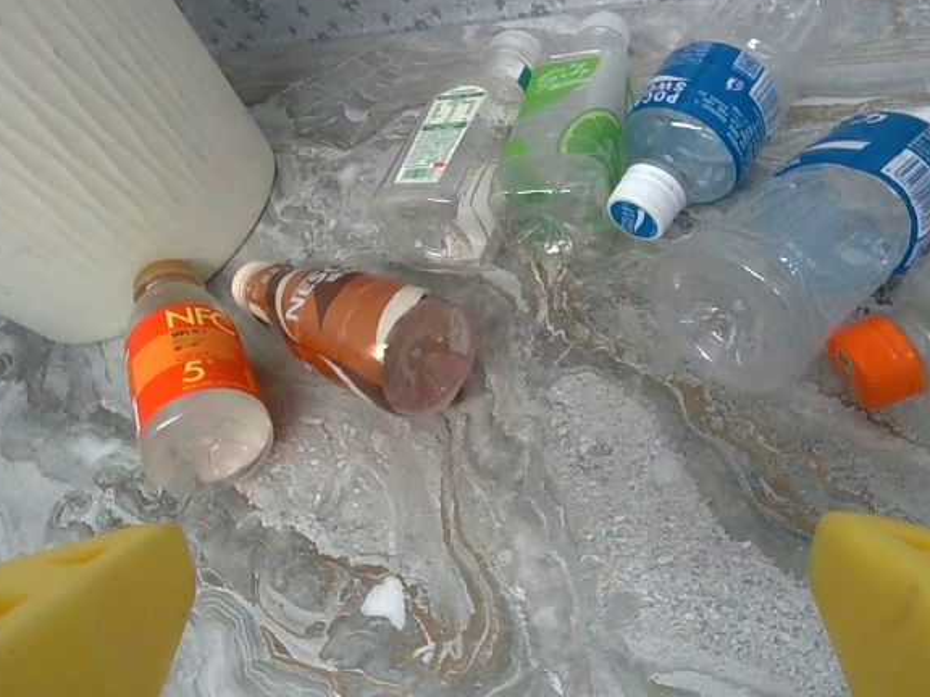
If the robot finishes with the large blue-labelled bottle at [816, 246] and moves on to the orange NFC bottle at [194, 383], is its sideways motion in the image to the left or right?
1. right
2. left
2.
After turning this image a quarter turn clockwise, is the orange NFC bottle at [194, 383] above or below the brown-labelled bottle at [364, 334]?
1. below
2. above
2.
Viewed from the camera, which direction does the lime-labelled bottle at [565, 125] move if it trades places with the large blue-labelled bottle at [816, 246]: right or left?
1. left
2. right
2.
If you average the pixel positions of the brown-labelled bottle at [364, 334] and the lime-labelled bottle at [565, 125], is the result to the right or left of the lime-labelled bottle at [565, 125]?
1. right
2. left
2.
